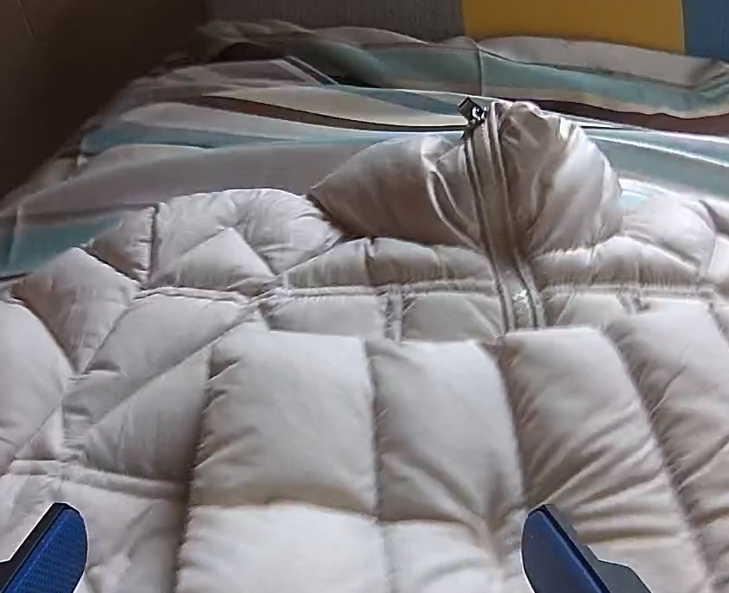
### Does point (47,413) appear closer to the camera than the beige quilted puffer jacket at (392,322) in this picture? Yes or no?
Yes

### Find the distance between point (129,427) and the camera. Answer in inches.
6.1

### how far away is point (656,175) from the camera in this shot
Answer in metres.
0.405

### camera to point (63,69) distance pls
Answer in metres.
1.050

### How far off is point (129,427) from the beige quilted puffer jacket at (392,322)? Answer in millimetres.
101

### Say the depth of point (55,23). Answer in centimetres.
97.3

